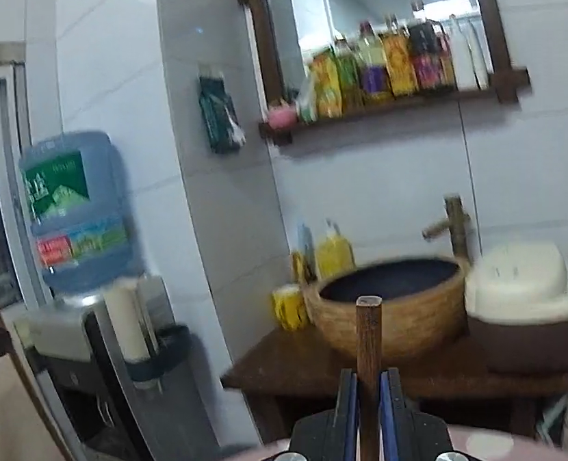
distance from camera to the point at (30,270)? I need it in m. Looks like 1.10 m.
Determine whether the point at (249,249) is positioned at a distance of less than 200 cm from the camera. yes
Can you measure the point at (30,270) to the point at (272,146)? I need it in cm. About 85 cm.
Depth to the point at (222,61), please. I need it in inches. Somewhere near 46 in.
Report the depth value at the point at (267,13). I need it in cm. Somewhere near 121 cm.
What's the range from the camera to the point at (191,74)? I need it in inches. About 41 in.
